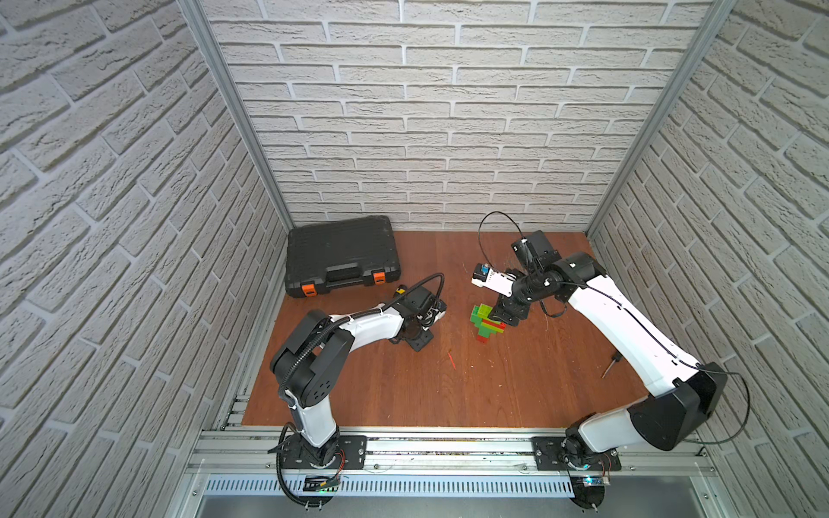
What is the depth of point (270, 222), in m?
1.113
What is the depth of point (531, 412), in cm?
82.7
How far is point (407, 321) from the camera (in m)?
0.691
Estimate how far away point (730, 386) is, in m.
0.696
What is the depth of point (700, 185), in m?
0.771
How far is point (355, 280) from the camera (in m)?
1.029
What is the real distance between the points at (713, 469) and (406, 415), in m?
0.746
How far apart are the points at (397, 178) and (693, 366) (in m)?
0.924
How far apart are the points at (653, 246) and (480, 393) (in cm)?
67.1
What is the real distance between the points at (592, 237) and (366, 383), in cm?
102.1
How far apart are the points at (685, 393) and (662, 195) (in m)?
0.701
